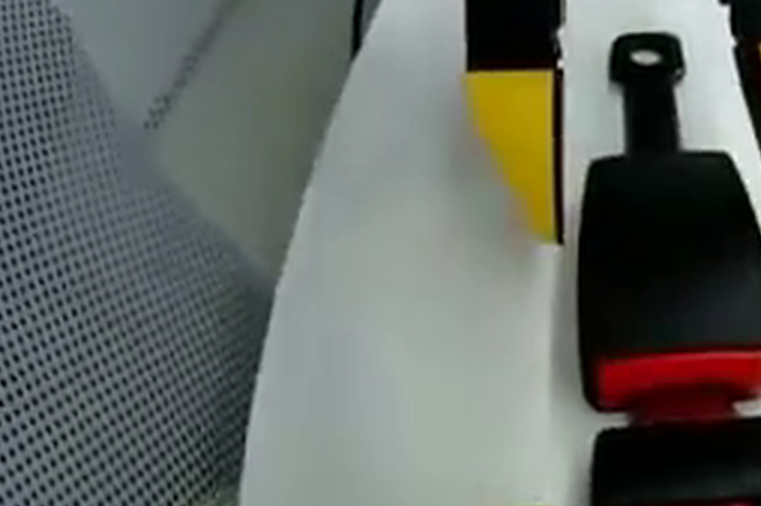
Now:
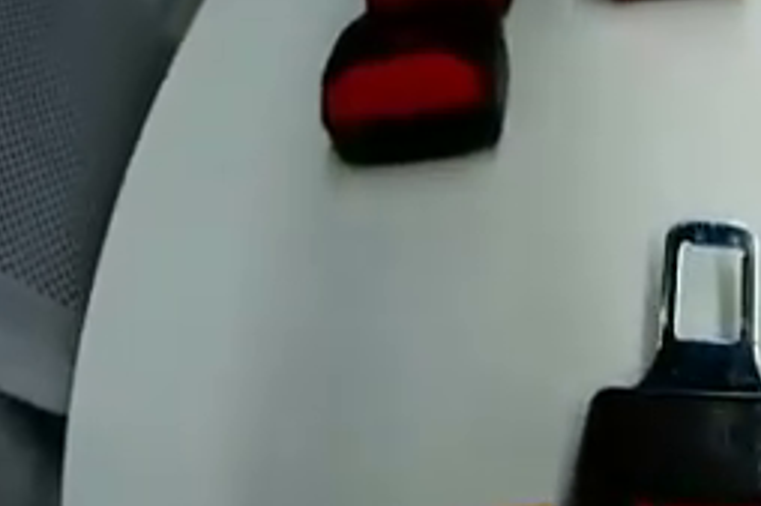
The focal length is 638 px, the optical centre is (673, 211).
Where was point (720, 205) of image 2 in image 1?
out of view
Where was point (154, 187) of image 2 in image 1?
out of view
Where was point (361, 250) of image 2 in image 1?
out of view
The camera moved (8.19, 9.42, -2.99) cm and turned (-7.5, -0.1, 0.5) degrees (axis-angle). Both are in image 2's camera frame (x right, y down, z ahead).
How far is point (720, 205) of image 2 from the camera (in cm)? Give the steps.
Same point in image 1: out of view, so can't triangulate
Depth by eye ≈ 17.4 cm
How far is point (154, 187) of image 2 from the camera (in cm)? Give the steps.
Same point in image 1: out of view, so can't triangulate
Depth by eye ≈ 17.5 cm
